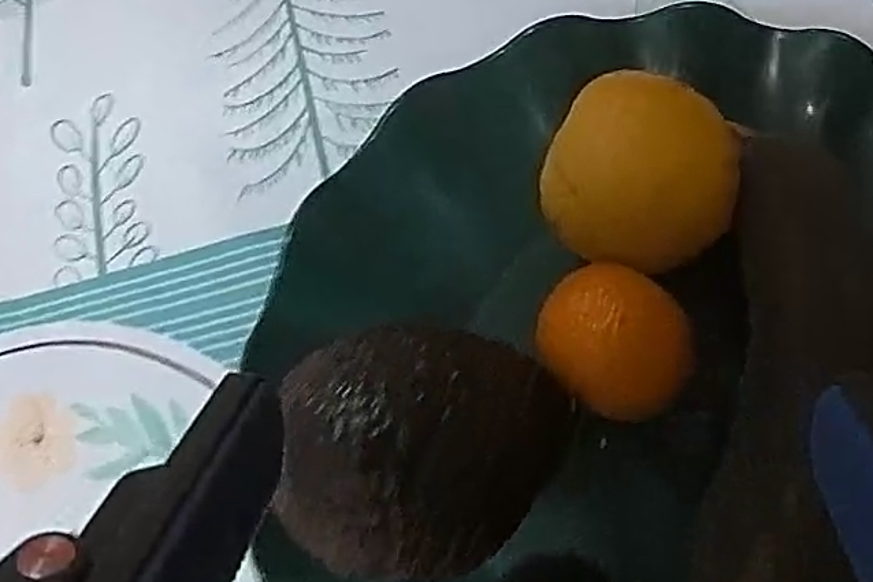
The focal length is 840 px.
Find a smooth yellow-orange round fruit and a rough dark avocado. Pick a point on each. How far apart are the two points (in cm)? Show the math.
Smooth yellow-orange round fruit: at (638, 184), depth ~ 20.6 cm
Rough dark avocado: at (424, 443), depth ~ 16.5 cm
Difference in the image plane ~ 7.1 cm
Depth difference = 20.6 - 16.5 = 4.1 cm
Straight-line distance = sqrt(difference in the image plane**2 + depth difference**2) = sqrt(7.1**2 + 4.1**2) = 8.2 cm
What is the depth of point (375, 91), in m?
0.274
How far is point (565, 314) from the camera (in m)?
0.195
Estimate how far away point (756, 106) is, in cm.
25.3
